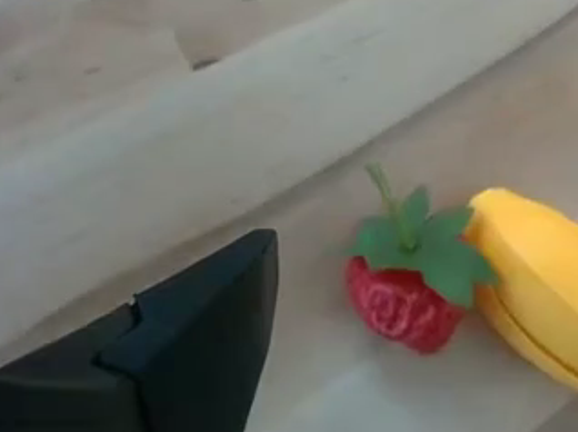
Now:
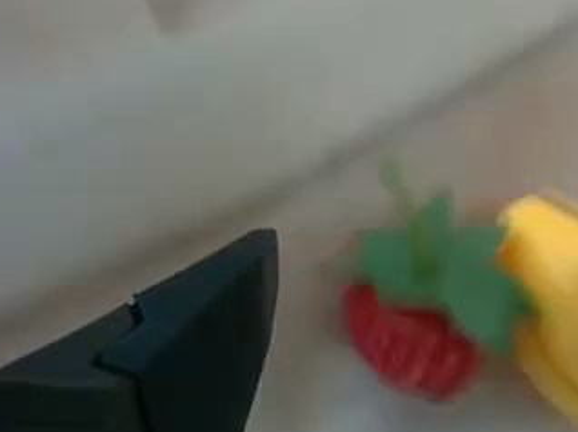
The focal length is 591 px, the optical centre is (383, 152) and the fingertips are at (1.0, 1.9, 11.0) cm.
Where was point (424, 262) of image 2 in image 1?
[405, 241]
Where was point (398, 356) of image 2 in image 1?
[390, 316]
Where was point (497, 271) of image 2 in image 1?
[465, 244]
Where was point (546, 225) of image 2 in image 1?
[507, 209]
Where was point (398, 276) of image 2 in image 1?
[386, 253]
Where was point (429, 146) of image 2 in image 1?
[415, 152]
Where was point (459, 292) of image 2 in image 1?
[435, 263]
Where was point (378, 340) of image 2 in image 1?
[373, 303]
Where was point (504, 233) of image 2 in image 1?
[471, 214]
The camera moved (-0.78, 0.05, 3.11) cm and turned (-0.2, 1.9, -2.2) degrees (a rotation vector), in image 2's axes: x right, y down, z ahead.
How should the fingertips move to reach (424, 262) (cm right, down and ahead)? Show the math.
Same point in image 1: (405, 241)
Lens distortion: small
With the camera's turn undone = (405, 241) rotated by (0.2, -1.9, 2.2) degrees = (382, 239)
Shift in x = 382 - 424 = -42 px
Pixels from centre = 382 - 383 = -1 px
Depth = (focal length * move right - pixels from centre * move ahead) / shift = (591 * (-0.78) - (-1) * 3.11) / (-42) = (-460.98 - (-3.11)) / (-42) = -457.87 / (-42) = 10.9 cm
Right of the camera = (x - centre x) * depth / focal length = (424 - 383) * 10.9 / 591 = 0.8 cm
Down from the camera = (y - centre y) * depth / focal length = (262 - 152) * 10.9 / 591 = 2.0 cm
Offset = (right, down, depth) - fingertips = (0.8, 2.0, 10.9) - (1.0, 1.9, 11.0) = (-0.2, 0.1, -0.1) cm
Between the fingers? yes
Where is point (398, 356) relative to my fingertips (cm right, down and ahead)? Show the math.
Same point in image 1: (390, 316)
Lens distortion: small
With the camera's turn undone = (390, 316) rotated by (0.2, -1.9, 2.2) degrees = (364, 314)
Shift in y = 314 - 356 = -42 px
Pixels from centre = 314 - 152 = 162 px
Depth = (focal length * move down - pixels from centre * move ahead) / shift = (591 * 0.05 - 162 * 3.11) / (-42) = (29.55 - 503.82) / (-42) = -474.27 / (-42) = 11.3 cm
Right of the camera = (x - centre x) * depth / focal length = (398 - 383) * 11.3 / 591 = 0.3 cm
Down from the camera = (y - centre y) * depth / focal length = (356 - 152) * 11.3 / 591 = 3.9 cm
Offset = (right, down, depth) - fingertips = (0.3, 3.9, 11.3) - (1.0, 1.9, 11.0) = (-0.7, 2.0, 0.3) cm
Between the fingers? no
